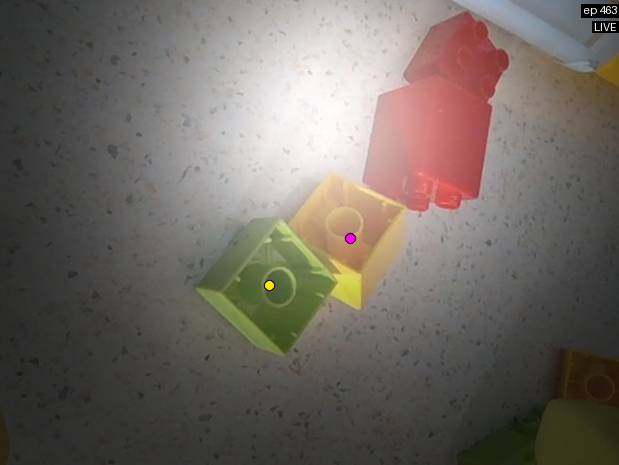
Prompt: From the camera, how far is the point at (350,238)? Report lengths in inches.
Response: About 7.2 inches

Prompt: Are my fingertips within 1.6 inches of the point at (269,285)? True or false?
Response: False

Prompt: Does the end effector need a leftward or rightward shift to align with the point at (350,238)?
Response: Right

